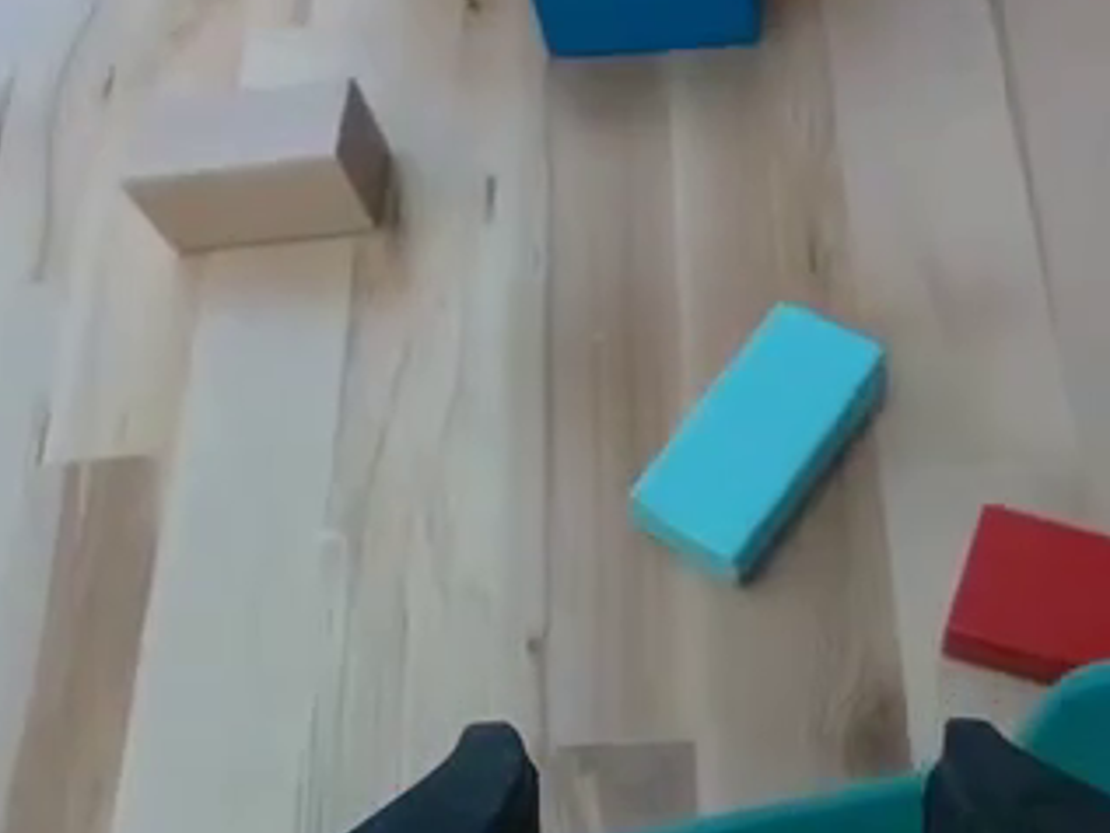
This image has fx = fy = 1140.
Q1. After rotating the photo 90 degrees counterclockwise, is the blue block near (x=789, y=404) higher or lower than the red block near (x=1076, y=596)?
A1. Lower

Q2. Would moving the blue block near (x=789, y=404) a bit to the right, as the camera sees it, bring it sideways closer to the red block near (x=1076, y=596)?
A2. Yes

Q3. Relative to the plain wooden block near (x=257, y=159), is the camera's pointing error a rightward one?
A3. Yes

